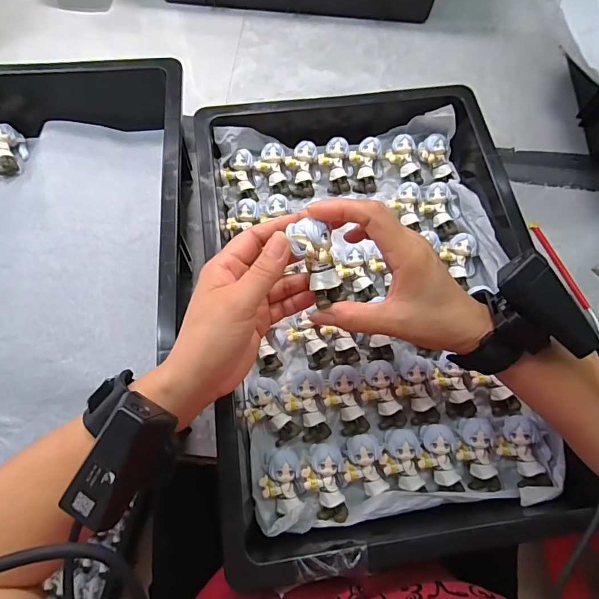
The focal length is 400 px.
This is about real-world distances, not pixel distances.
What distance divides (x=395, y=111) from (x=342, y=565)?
472 mm

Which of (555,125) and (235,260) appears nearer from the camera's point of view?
(235,260)

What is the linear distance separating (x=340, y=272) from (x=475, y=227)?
15.6 cm

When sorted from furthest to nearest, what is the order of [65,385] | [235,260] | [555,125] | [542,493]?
[555,125] → [65,385] → [542,493] → [235,260]

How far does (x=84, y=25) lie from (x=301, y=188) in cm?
47.1

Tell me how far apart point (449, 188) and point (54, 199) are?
0.451 metres

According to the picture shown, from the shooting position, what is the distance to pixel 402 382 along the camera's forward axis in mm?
381

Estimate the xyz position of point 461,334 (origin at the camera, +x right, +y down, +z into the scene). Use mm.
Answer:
(112, 25, 275)

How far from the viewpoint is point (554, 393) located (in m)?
0.281

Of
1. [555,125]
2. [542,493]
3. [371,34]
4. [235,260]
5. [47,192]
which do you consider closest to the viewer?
[235,260]

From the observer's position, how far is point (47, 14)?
0.631 m

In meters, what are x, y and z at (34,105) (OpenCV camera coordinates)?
(-0.343, -0.250, 0.522)

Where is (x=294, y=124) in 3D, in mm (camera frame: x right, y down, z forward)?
(-6, -209, 483)

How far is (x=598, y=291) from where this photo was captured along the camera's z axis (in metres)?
0.460

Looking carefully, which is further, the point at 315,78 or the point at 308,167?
the point at 315,78

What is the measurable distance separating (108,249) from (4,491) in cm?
26.6

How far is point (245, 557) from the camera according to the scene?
28.2cm

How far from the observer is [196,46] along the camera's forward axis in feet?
1.963

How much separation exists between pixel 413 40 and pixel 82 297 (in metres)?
0.589

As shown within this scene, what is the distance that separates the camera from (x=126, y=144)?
0.514 meters

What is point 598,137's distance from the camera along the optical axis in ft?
1.711

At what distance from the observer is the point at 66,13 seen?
0.633 metres

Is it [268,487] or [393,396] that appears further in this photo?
[393,396]
